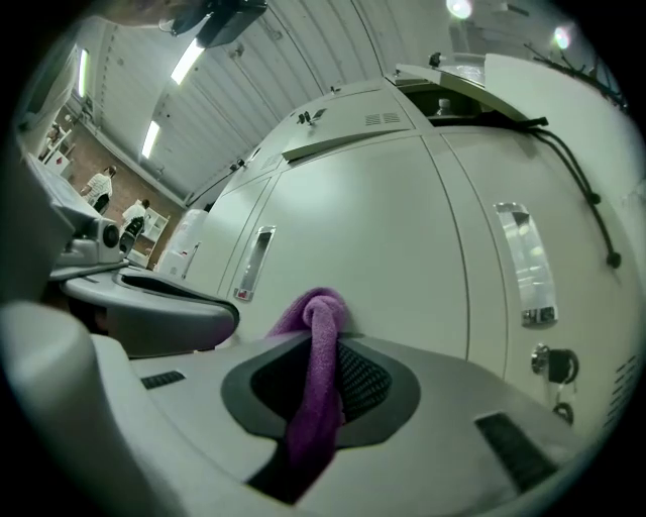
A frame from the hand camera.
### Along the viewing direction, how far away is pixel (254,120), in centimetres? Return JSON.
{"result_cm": 165.6}

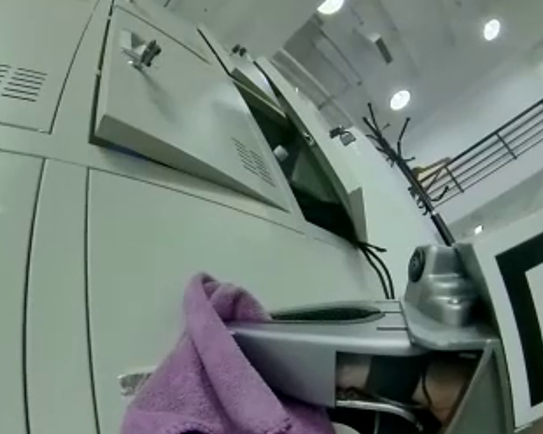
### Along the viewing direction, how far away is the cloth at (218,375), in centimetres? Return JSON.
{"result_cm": 10.1}

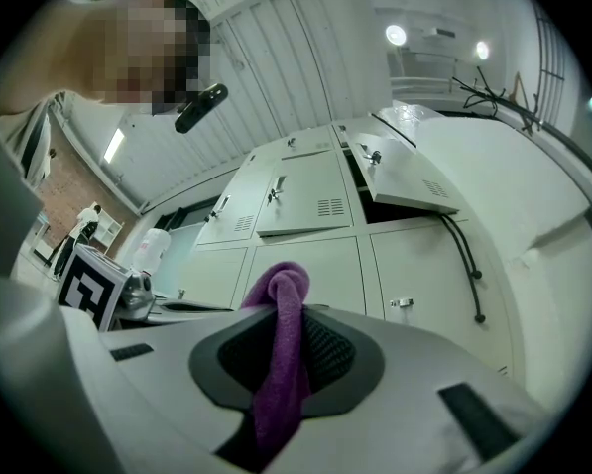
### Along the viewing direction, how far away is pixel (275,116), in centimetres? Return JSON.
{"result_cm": 162.2}

